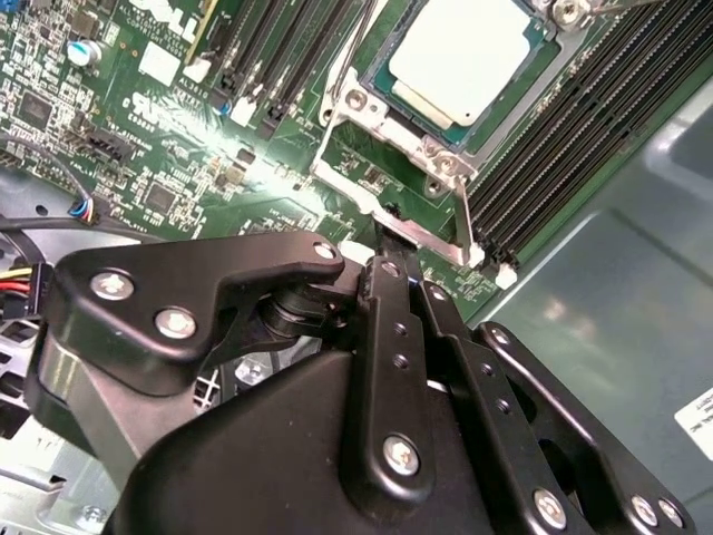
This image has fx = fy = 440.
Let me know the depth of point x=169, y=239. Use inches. roughly 8.3 inches
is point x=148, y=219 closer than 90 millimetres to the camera no
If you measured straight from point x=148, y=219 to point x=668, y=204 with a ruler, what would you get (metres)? roughly 0.220 metres
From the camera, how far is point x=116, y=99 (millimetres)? roughly 179 millimetres
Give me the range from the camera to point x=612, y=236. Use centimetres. roughly 18.3 centimetres
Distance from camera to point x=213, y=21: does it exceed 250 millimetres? no
